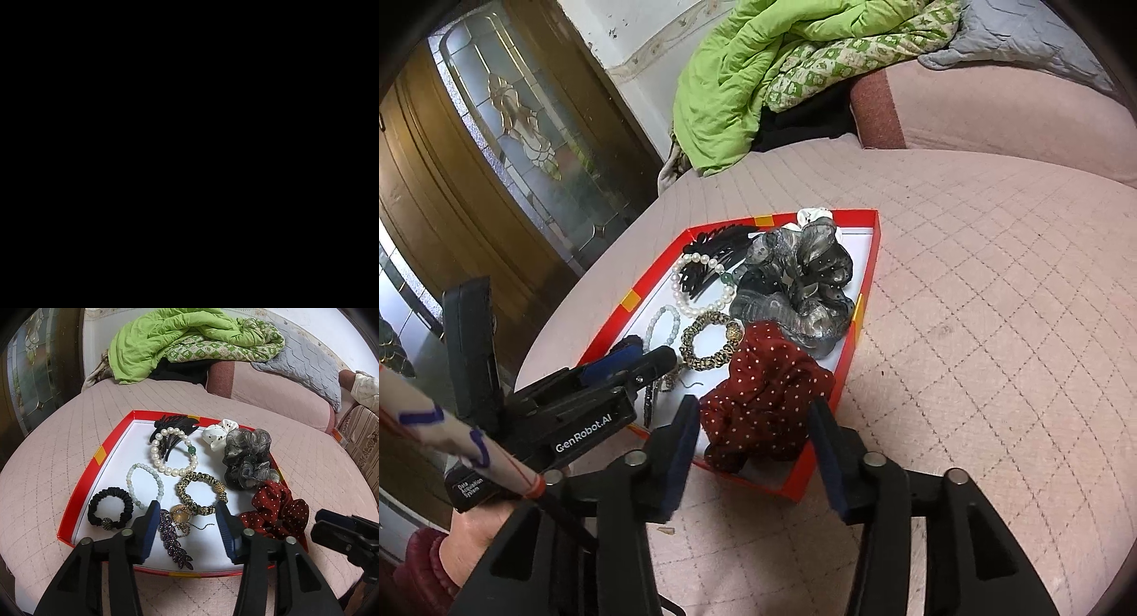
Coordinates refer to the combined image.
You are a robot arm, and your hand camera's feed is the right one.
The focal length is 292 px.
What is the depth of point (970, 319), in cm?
17.5
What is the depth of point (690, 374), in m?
0.24
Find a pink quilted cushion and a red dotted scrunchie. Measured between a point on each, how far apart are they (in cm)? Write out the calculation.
Pink quilted cushion: pixel (995, 332), depth ≈ 15.8 cm
Red dotted scrunchie: pixel (767, 398), depth ≈ 15.8 cm
Difference in the image plane ≈ 17.3 cm
Depth difference = 15.8 - 15.8 = 0.0 cm
Distance = √(difference in the image plane² + depth difference²) = √(17.3² + 0.0²) = 17.3 cm
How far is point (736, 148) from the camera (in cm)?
59.0
